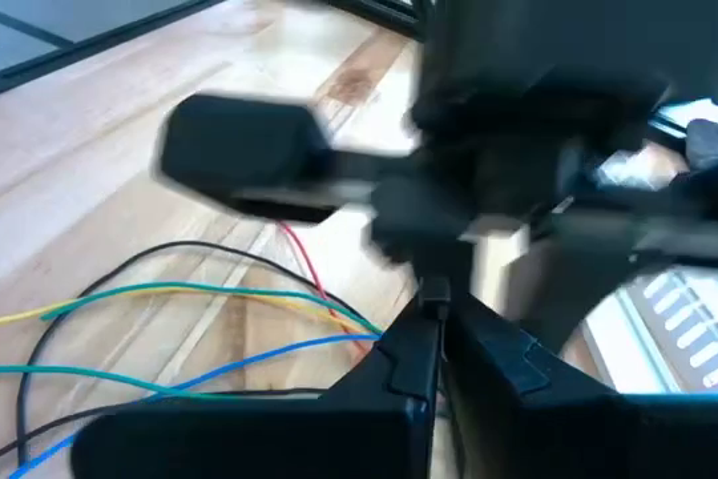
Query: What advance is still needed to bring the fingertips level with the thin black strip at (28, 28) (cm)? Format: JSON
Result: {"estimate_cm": 27.3}
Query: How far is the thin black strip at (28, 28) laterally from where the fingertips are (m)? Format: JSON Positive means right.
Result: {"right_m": -0.315}
